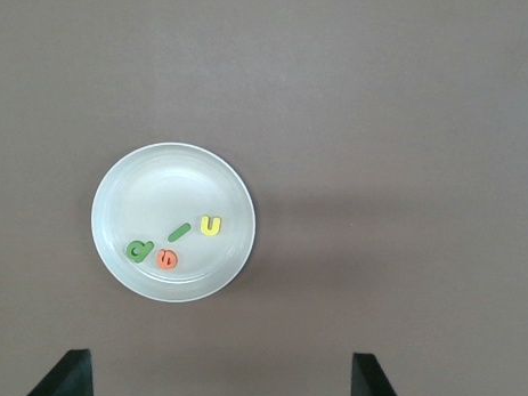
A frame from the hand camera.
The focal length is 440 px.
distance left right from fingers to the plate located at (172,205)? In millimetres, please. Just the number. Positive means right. -88
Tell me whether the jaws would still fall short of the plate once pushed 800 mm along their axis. nope
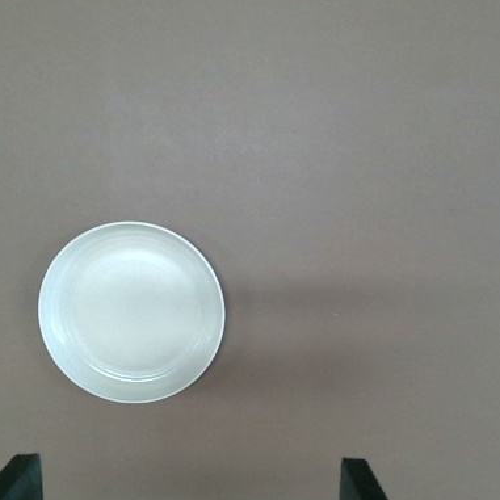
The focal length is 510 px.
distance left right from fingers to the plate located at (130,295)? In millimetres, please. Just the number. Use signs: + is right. -94
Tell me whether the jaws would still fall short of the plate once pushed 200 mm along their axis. yep
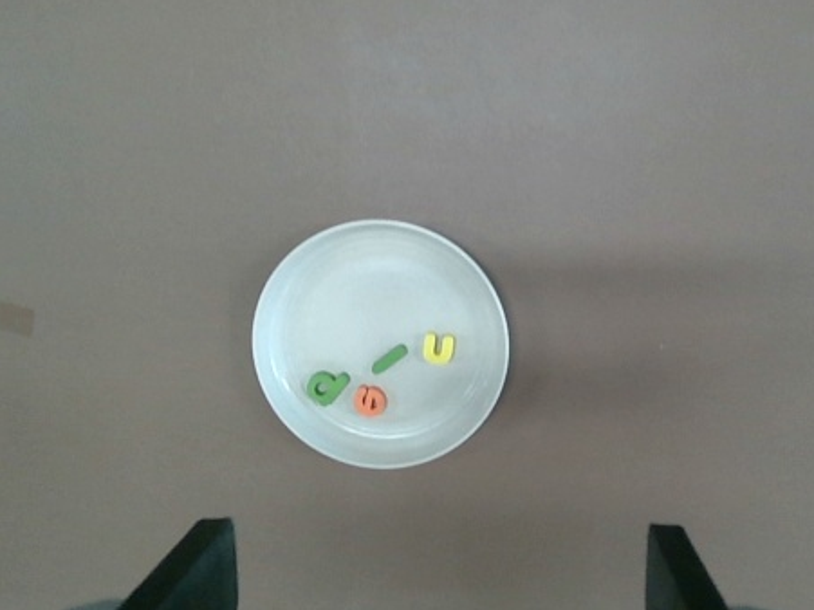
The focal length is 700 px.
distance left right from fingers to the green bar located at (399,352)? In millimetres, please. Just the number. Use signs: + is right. -60
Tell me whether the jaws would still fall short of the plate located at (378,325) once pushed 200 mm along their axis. yep
